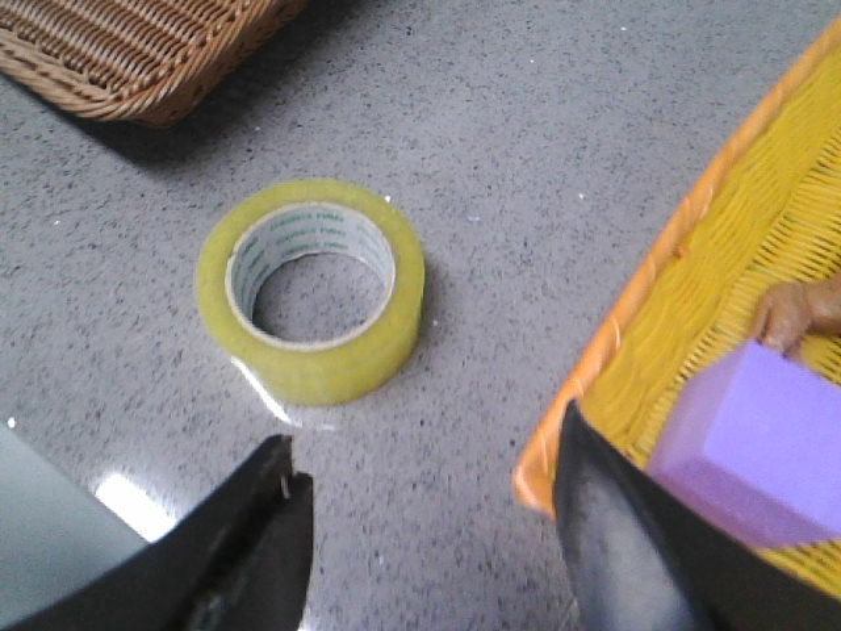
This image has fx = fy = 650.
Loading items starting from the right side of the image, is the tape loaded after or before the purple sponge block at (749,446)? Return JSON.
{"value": "after"}
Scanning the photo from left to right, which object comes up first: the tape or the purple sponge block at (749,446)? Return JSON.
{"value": "the tape"}
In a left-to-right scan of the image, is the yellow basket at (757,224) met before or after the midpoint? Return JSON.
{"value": "after"}
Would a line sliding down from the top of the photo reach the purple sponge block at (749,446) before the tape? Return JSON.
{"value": "no"}
